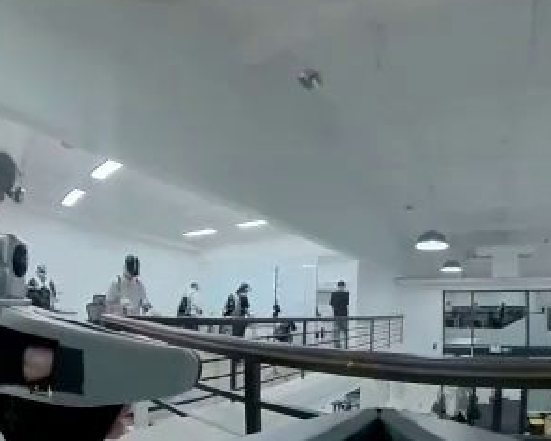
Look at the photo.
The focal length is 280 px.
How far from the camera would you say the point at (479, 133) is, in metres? 2.927 m
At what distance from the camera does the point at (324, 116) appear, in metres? 3.376 m
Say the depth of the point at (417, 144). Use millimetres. 3426 mm
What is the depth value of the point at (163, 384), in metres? 0.131 m
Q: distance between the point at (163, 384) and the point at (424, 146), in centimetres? 398.7 cm
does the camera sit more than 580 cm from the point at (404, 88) No
